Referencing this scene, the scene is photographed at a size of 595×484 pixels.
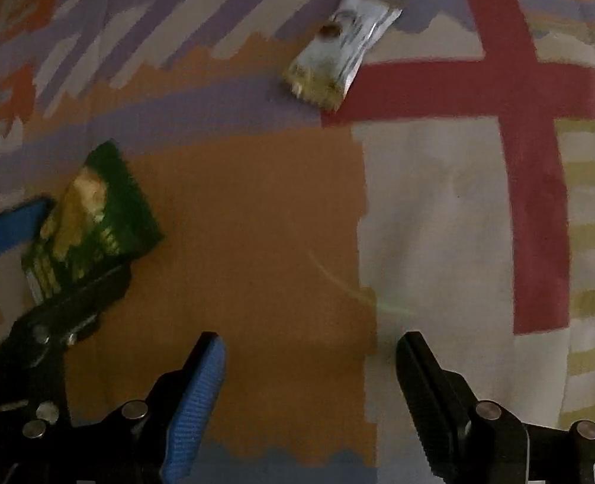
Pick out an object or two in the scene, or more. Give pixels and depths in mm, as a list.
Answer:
- green cracker packet (93, 218): 127 mm

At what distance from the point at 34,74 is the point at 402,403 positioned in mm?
266

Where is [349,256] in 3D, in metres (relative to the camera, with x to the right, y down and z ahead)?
(0.018, 0.005, 0.127)

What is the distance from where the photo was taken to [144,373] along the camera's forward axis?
0.471 ft

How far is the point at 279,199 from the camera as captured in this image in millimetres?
132

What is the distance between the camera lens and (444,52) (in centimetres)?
12.0

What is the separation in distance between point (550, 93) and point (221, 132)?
0.134 meters

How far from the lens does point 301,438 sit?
0.129 m

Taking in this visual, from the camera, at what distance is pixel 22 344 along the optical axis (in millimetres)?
90

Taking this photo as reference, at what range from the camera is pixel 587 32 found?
105 mm

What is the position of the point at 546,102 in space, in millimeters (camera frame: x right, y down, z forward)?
(97, -55, 111)

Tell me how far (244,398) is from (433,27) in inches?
6.54

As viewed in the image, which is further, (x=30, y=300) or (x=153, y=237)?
(x=30, y=300)

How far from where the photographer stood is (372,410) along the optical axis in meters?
0.124

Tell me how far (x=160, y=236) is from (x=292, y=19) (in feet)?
0.343

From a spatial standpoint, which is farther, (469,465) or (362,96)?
(362,96)

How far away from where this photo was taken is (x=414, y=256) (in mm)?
122

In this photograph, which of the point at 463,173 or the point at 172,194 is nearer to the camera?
the point at 463,173
